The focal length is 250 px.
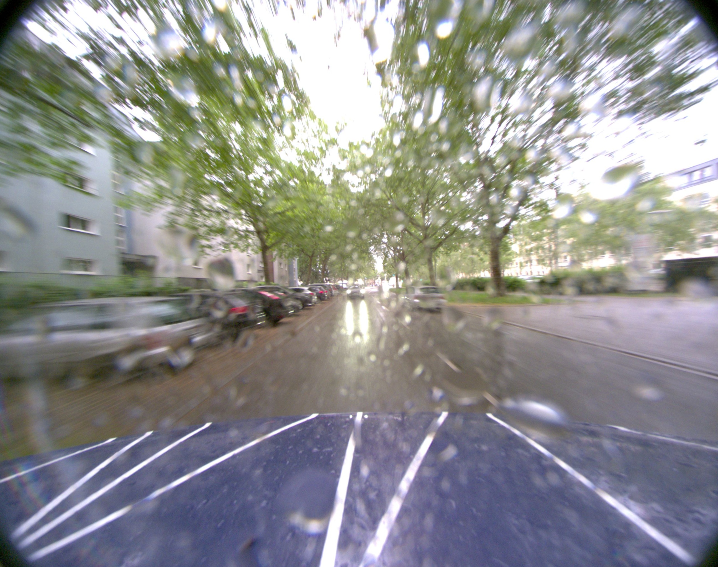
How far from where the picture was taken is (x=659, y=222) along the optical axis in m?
25.7

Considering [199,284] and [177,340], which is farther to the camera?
[199,284]

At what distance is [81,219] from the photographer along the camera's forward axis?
16.6 meters

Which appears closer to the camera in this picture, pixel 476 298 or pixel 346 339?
pixel 346 339

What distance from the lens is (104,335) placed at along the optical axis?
14.7 feet

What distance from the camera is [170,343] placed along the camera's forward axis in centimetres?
440

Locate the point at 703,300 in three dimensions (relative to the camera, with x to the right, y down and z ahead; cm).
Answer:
(1409, 58, 1035)

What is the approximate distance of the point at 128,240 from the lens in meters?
22.0

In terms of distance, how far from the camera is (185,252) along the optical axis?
938 inches

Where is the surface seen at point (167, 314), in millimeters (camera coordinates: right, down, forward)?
(-3669, 525, 4787)

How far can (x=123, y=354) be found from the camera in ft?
13.1

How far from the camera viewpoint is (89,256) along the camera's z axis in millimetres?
16720

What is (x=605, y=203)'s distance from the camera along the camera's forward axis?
86.3 feet

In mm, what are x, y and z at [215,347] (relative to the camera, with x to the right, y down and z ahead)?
(-3747, 1583, 6517)

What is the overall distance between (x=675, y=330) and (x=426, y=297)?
7294mm

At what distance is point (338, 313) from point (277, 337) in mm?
6230

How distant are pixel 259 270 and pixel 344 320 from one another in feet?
113

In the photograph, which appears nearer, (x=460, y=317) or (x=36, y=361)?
(x=36, y=361)

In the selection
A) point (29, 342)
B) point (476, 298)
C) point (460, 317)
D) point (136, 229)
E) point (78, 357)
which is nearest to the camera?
point (78, 357)

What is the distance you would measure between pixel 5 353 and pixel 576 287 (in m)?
23.3

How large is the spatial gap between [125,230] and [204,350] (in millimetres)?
24385

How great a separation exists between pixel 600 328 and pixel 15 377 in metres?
12.8

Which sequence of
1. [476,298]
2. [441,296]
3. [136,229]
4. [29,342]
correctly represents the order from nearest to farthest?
[29,342]
[441,296]
[476,298]
[136,229]
